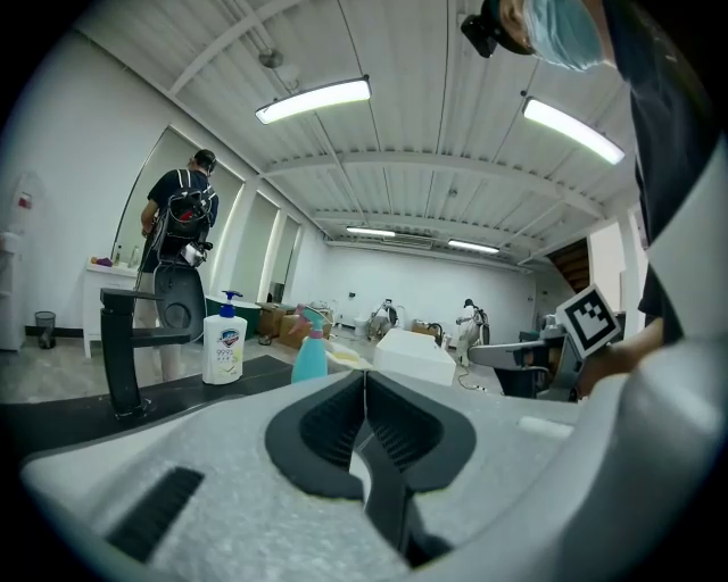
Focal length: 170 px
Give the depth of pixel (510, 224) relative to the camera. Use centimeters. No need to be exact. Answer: Estimated at 274 centimeters.
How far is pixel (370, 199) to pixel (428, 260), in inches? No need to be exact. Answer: Roughly 90 inches in a straight line.
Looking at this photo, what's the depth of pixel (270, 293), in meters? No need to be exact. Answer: Roughly 3.45 meters.
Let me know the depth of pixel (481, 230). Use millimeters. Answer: The camera is 3142 millimeters from pixel (481, 230).
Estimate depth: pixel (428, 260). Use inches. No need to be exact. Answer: It's about 175 inches away.
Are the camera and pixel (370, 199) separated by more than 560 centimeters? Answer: No.
